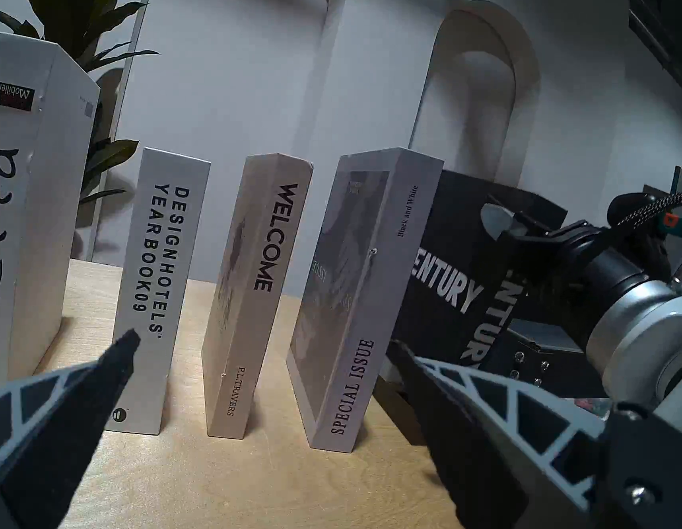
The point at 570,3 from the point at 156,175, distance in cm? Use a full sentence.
The estimated distance from the point at 156,175 to the point at 570,3 is 289cm.
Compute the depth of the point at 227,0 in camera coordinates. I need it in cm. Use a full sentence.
Looking through the camera, the point at 227,0 is about 152cm away.
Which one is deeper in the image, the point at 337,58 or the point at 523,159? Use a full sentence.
Of the point at 523,159 and the point at 337,58, the one sitting further away is the point at 523,159.
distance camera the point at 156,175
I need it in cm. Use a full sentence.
The point at 156,175 sits 24cm from the camera.
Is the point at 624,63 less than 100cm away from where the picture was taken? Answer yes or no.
no
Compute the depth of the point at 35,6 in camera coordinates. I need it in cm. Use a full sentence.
The camera is separated from the point at 35,6 by 88cm.
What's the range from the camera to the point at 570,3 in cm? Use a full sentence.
Seen from the camera, the point at 570,3 lies at a depth of 215cm.
